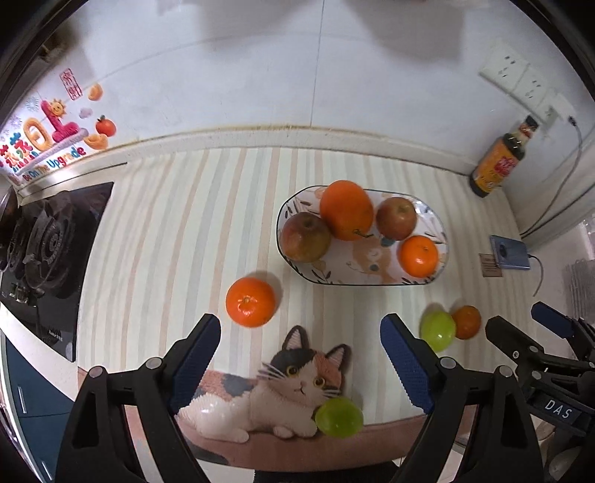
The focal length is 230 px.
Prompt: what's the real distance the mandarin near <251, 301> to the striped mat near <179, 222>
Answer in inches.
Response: 7.9

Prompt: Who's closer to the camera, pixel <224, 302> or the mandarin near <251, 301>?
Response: mandarin near <251, 301>

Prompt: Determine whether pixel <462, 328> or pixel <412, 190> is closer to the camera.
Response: pixel <462, 328>

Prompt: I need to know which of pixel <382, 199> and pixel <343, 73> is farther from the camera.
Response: pixel <382, 199>

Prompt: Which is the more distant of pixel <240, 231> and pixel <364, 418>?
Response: pixel <240, 231>

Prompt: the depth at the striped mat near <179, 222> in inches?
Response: 13.5

